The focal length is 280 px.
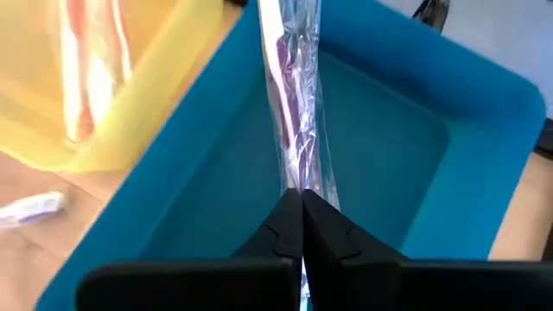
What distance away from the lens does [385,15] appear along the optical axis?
0.178 metres

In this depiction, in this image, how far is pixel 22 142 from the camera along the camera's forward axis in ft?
0.550

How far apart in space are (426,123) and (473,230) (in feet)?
0.307

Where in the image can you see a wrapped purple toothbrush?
(294, 103)

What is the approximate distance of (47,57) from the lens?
0.227 m

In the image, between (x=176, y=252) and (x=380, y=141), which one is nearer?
(x=176, y=252)

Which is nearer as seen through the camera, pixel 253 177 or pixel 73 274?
pixel 73 274

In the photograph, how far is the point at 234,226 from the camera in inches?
8.14

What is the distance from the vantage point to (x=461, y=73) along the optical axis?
0.613 feet

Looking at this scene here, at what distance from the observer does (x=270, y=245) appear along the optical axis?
0.208ft

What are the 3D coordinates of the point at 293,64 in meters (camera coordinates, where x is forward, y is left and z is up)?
(0.131, -0.008, 0.042)

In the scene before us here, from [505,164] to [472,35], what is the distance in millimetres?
138

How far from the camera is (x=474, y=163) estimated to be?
0.641ft

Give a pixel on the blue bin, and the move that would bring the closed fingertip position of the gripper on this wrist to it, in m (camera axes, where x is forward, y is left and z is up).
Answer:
(406, 155), offset (0.113, -0.094, 0.017)

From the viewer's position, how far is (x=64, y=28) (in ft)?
0.614

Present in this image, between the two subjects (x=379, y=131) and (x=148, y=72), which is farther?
(x=379, y=131)

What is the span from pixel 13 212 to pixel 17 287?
0.169 feet

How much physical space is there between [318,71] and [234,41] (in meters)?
0.084

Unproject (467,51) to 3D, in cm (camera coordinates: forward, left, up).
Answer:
(17.0, -11.8, 6.3)
